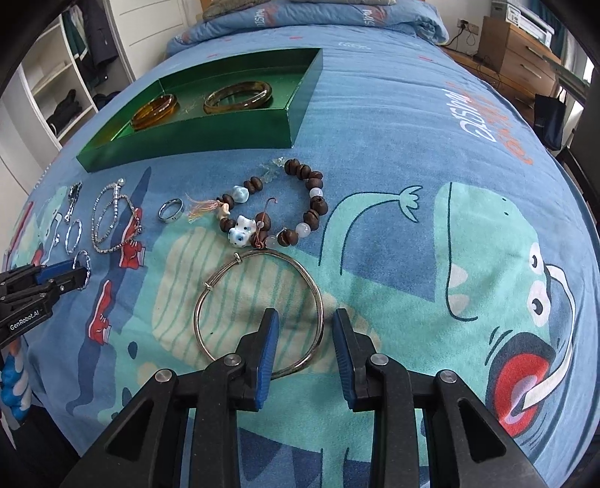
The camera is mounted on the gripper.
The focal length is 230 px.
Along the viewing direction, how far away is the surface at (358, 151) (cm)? 15.1
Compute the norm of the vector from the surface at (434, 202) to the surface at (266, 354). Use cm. 12.6
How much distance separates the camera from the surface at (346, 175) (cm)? 14.0
